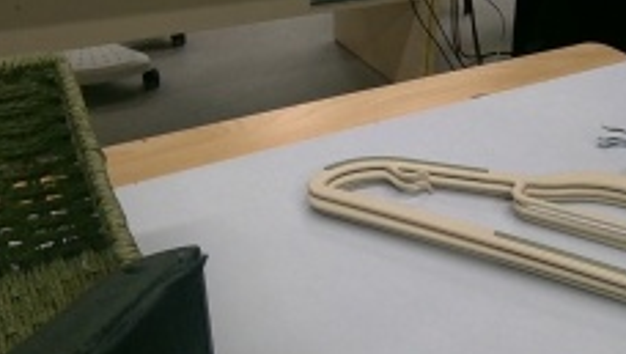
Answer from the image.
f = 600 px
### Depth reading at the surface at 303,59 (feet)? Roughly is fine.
7 feet

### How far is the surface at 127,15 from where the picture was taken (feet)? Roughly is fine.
5 feet

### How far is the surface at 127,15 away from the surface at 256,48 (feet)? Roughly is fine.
3 feet

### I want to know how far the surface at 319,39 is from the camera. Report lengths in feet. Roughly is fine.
8 feet

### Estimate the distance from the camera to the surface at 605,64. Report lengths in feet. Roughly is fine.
2 feet

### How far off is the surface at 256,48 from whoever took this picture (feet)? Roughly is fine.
7 feet

